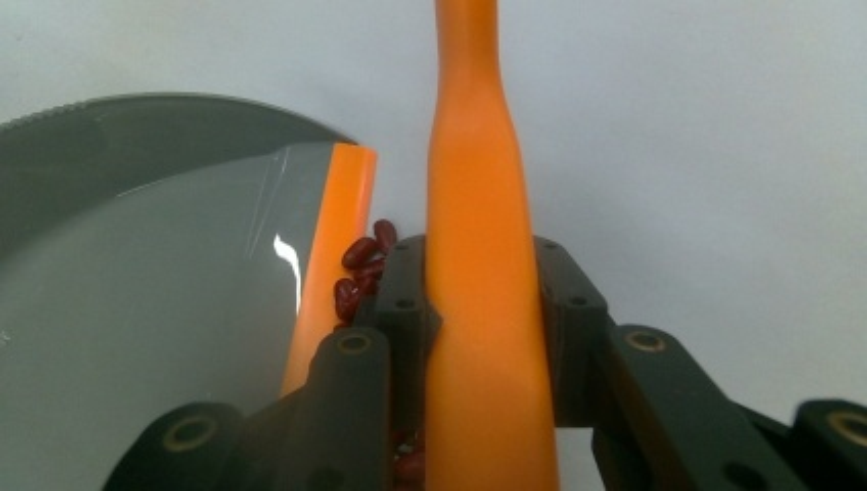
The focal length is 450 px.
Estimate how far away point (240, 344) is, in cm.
14.8
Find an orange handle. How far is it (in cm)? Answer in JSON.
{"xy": [489, 424], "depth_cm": 7.3}
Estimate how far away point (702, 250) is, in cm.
15.7
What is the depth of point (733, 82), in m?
0.190
